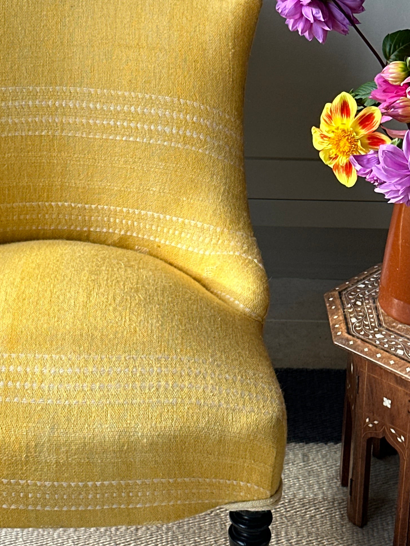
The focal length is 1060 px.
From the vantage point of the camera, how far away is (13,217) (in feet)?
5.21

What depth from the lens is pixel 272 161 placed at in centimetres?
207

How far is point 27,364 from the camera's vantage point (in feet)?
4.34

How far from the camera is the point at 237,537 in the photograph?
4.70ft

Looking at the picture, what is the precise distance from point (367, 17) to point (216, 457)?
3.17 feet

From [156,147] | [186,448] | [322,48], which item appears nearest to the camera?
[186,448]

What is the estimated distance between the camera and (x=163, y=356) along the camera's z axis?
4.41 ft

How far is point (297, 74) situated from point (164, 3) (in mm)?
511

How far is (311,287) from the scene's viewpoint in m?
2.28

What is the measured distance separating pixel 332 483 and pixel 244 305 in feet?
1.42

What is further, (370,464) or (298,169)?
(298,169)

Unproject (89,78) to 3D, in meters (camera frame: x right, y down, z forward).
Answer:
(-0.17, -0.29, 1.55)

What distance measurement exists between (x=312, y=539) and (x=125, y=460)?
0.48 m

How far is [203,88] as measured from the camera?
1539 millimetres

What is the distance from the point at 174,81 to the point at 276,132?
1.78ft

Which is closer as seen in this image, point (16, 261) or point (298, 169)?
point (16, 261)

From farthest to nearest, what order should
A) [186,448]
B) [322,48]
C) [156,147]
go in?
[322,48] > [156,147] > [186,448]

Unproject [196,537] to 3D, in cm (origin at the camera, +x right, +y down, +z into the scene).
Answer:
(-1, 40, 165)

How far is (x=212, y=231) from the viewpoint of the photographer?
1.53 meters

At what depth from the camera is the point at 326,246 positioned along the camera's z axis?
228 cm

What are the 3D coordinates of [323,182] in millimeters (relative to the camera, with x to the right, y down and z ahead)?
(234, -180, 2091)

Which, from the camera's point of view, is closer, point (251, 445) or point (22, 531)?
point (251, 445)

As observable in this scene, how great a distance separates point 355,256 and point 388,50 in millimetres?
889
